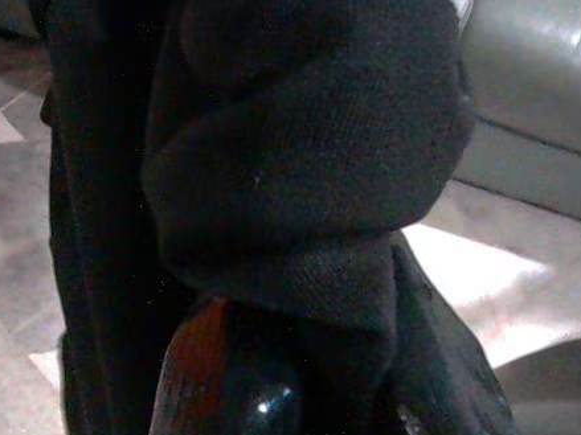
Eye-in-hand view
Can you tell me whether point x=540, y=81 or the cloth at x=289, y=163 is closer to the camera? Tell me briefly. Answer: The cloth at x=289, y=163.
Can you tell me whether point x=498, y=9 or point x=490, y=234 is closer to the camera? Tell me briefly. Answer: Point x=498, y=9.
Can you tell me whether point x=557, y=378 or point x=1, y=142 is closer to the camera? Tell me briefly. Answer: Point x=557, y=378.
Can you tell me whether point x=250, y=83 or point x=471, y=283 is closer to the camera? Tell me briefly. Answer: Point x=250, y=83.
In the actual world, point x=471, y=283 is how far from the cloth at x=289, y=163 in m? Tell me briefly. Answer: ~1.043 m
